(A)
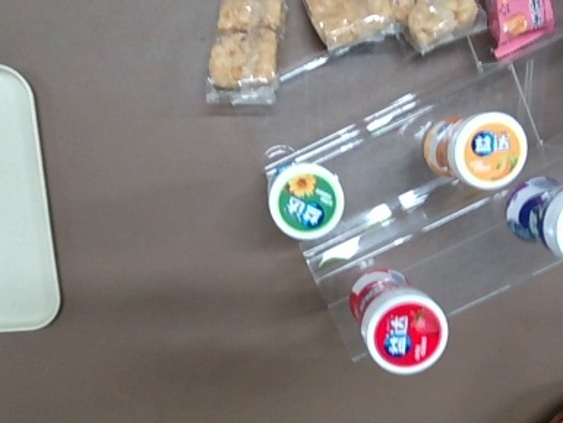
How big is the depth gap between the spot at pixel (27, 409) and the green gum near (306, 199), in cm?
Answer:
18.3 cm.
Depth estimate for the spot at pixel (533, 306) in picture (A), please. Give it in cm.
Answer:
The depth is 61.2 cm.
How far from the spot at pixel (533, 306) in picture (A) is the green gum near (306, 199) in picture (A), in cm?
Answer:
Close to 34.3 cm.
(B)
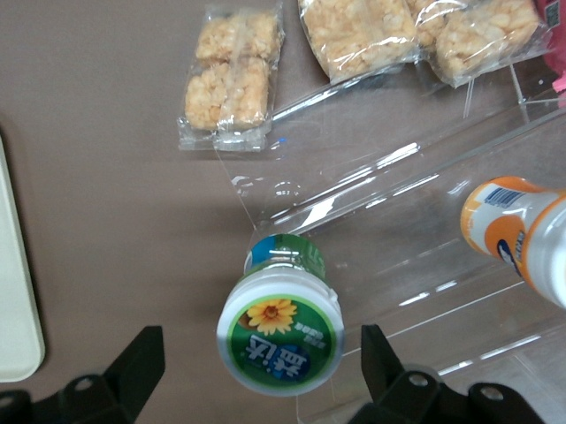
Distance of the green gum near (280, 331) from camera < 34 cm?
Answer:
yes
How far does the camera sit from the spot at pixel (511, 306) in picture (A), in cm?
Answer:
Depth: 61.0 cm.
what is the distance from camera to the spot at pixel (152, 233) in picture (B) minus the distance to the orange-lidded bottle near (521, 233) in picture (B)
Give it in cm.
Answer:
15.9 cm more distance.
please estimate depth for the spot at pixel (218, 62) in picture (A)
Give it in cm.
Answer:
Depth: 52.7 cm.
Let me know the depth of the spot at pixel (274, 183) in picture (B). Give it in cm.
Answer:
The camera is 30.2 cm from the spot at pixel (274, 183) in picture (B).
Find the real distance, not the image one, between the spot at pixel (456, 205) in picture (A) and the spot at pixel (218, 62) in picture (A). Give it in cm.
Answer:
My estimate is 28.2 cm.
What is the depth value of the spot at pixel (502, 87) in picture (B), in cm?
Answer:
About 28.0 cm.
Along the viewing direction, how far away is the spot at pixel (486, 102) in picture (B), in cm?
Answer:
That's 28.2 cm.
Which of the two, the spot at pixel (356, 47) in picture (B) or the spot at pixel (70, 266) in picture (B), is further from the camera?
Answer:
That would be the spot at pixel (70, 266) in picture (B).
